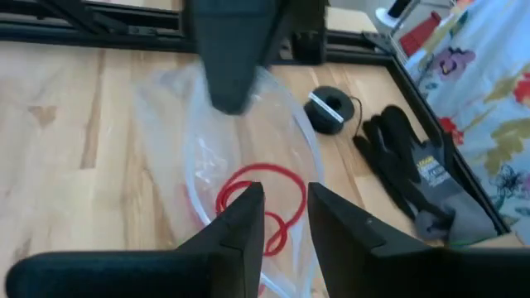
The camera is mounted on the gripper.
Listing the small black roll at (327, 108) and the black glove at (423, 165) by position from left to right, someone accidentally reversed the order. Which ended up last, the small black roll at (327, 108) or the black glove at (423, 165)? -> the small black roll
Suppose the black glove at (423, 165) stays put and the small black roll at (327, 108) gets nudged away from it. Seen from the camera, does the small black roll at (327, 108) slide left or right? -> left
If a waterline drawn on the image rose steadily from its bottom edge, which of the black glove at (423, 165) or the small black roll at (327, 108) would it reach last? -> the small black roll
